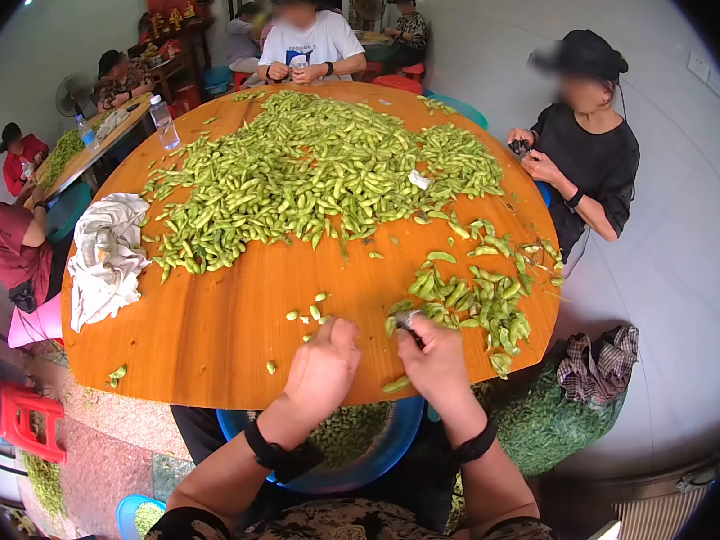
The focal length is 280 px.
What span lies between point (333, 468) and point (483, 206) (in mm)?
641

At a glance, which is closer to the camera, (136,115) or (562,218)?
(562,218)

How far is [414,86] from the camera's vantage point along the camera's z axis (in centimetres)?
178.3

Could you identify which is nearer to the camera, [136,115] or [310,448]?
[310,448]

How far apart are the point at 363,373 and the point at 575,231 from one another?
0.856 metres

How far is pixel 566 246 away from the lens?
785mm

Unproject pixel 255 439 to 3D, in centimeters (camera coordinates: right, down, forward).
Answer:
(-11.7, 19.5, 25.7)

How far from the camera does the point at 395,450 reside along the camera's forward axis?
0.452 m

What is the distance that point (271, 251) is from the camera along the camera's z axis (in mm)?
450

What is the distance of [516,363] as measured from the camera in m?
0.368

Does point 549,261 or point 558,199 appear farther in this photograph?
point 558,199

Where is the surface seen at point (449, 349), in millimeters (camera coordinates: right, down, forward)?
(97, 86, 280)

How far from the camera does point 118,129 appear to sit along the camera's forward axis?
2.712 feet

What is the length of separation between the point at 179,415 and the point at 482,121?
198.3cm

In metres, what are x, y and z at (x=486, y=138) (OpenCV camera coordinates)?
(0.411, -0.423, 0.752)

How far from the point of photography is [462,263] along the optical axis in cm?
45.9

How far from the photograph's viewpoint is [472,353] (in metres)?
0.376

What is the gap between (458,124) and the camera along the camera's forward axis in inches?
30.85

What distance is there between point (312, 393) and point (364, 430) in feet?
1.167

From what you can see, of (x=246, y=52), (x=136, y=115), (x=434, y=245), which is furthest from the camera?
(x=246, y=52)

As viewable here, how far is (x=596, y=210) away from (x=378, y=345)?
2.405 ft

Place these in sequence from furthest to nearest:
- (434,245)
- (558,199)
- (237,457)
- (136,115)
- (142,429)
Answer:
1. (136,115)
2. (142,429)
3. (558,199)
4. (434,245)
5. (237,457)

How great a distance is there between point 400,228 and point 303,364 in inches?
11.97
